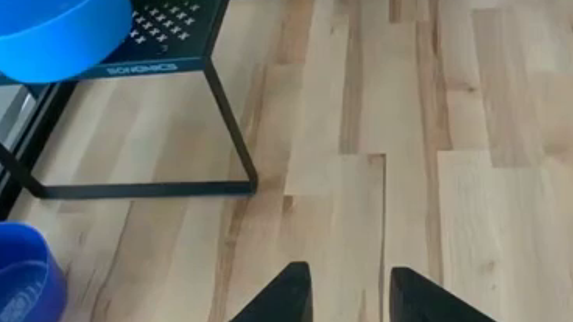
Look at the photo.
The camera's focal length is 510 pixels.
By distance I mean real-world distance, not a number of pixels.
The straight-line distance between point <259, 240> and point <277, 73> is 203 mm.
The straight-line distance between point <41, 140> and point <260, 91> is 238 mm.
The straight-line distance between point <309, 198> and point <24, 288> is 255 mm.
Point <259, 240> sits 415 mm from the camera.
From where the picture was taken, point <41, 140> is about 544 mm away.
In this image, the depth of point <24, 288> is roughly 431 mm.
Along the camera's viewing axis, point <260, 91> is 531 mm out.
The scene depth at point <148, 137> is 523 mm.
